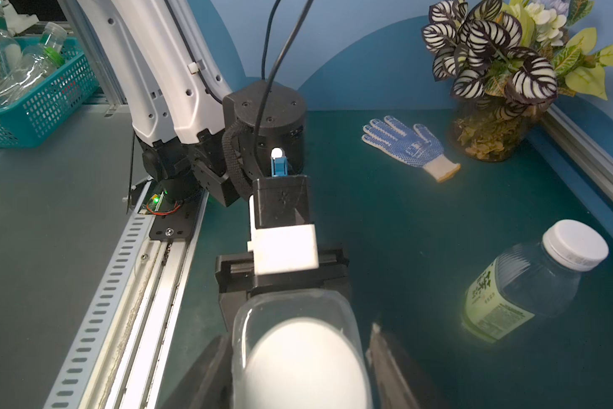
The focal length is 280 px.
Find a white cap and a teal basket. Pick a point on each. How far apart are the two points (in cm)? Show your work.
White cap: at (575, 243), depth ≈ 24.8 cm
Teal basket: at (2, 118), depth ≈ 57.0 cm
Offset in the image plane ≈ 86.3 cm
Depth offset = 57.0 − 24.8 = 32.2 cm
Distance = √(offset in the image plane² + depth offset²) = √(86.3² + 32.2²) = 92.1 cm
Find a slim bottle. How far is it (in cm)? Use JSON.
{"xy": [525, 287], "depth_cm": 28.4}
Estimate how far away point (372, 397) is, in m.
0.088
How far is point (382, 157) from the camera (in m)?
0.631
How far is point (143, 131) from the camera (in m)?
0.407
